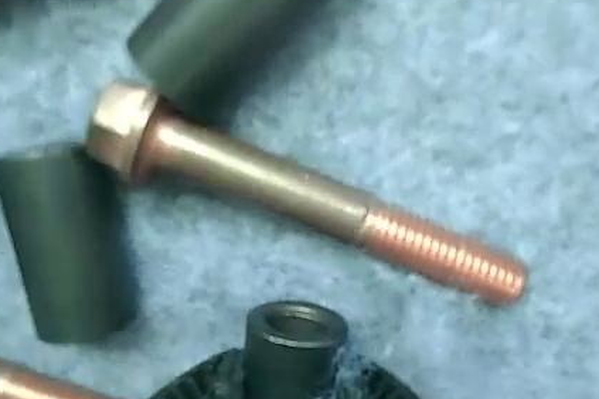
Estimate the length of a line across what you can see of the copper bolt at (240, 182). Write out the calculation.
Actual size ≈ 7.2 cm
Endpoints: (93, 114), (499, 302)
Size in the image = √((499 − 93)² + (302 − 114)²) = 447 px
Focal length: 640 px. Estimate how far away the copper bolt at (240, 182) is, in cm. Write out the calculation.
Distance = focal length × actual size / size in the image = 640 × 7.2 / 447 = 10.3 cm
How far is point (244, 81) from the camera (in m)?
0.107
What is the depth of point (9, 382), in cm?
12.3
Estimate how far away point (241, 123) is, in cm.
10.9
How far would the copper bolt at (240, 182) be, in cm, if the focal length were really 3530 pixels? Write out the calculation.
Distance = focal length × actual size / size in the image = 3530 × 7.2 / 447 = 56.9 cm
